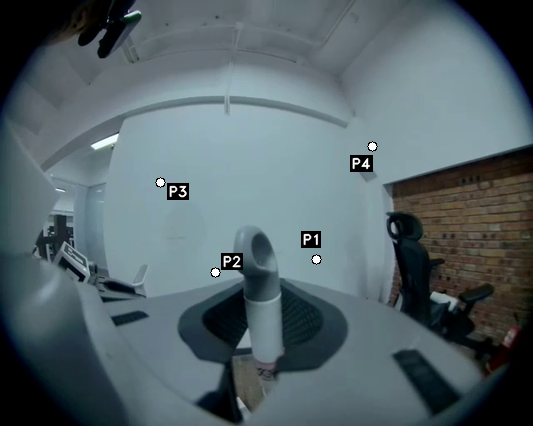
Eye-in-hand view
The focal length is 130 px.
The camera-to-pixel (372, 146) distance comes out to 92.2 centimetres.
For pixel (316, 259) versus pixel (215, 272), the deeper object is pixel (316, 259).
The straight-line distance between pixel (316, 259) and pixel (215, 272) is 72.4 centimetres.
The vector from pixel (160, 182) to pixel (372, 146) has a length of 181.1 centimetres.
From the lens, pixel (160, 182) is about 67.2 centimetres away.
